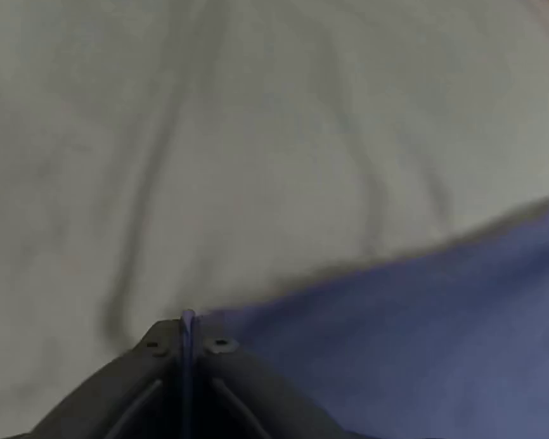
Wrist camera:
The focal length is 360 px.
Query: So is pixel (43, 189) further from the camera than 90 mm, would you say?
Result: yes
Query: which one is more distant pixel (171, 120) or pixel (104, 215)
Use a full sentence.
Result: Seen from the camera, of pixel (171, 120) and pixel (104, 215) the further one is pixel (171, 120).
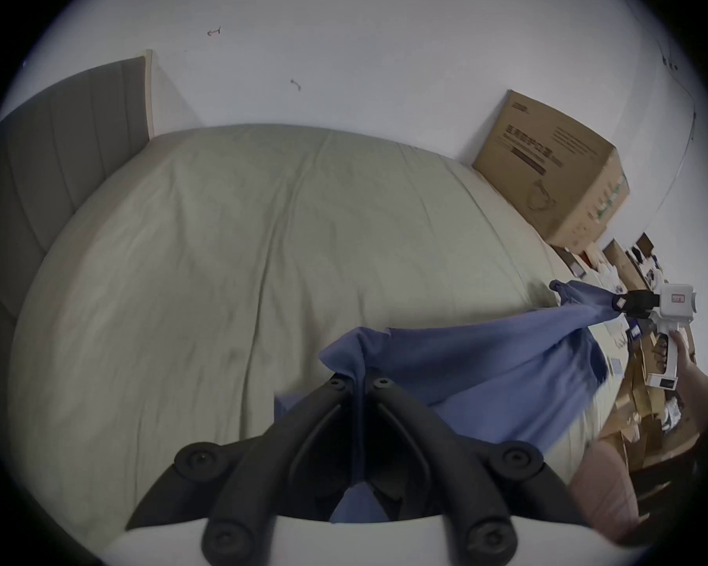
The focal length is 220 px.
Query: So is pixel (329, 407) further from the camera than 200 mm, would you say?
Result: no
Query: which one is more distant pixel (382, 405) or pixel (499, 412)
Use a full sentence.
Result: Seen from the camera, of pixel (382, 405) and pixel (499, 412) the further one is pixel (499, 412).
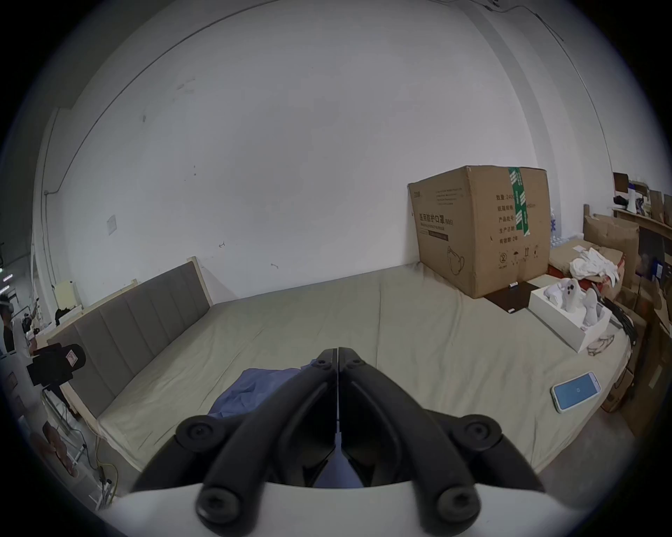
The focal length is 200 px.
Query: So is pixel (446, 144) further from the camera than 2000 mm, would you say?
Result: no
Query: which one is more distant pixel (227, 226) or pixel (458, 245)
Use a full sentence.
Result: Seen from the camera, of pixel (227, 226) and pixel (458, 245) the further one is pixel (227, 226).
